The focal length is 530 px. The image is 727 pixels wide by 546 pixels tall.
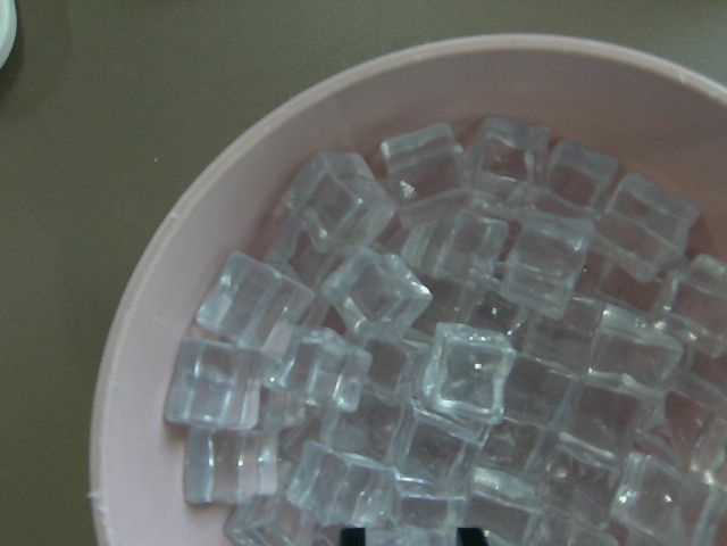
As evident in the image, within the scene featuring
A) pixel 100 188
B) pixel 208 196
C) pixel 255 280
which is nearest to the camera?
pixel 208 196

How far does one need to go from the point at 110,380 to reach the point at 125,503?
32 millimetres

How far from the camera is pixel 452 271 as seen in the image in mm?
169

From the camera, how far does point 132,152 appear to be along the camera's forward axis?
0.223 metres

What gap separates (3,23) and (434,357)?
0.219 metres

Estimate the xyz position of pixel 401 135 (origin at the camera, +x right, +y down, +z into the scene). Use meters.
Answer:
(0.011, -0.041, 0.158)

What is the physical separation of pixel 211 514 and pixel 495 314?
10.8cm

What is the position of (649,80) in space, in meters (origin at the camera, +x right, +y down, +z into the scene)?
(0.073, -0.049, 0.134)

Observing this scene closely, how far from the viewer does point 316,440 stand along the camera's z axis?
6.73 inches

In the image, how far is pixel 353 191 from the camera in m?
0.157

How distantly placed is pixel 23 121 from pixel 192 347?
0.148 meters

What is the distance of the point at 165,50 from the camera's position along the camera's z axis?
226 millimetres

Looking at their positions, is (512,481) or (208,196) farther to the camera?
(512,481)

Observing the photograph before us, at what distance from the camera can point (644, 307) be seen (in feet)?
0.560

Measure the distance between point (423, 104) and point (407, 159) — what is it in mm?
18

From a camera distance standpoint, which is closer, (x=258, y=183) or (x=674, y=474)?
(x=258, y=183)

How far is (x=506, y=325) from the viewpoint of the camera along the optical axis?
17.3 cm

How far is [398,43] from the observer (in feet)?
0.749

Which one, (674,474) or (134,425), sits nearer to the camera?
(134,425)

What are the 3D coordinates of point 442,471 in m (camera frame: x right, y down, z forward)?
(0.026, 0.066, 0.174)

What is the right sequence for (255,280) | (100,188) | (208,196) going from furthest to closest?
(100,188), (255,280), (208,196)

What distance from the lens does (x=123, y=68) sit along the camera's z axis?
0.225m

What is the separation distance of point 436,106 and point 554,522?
0.139 m
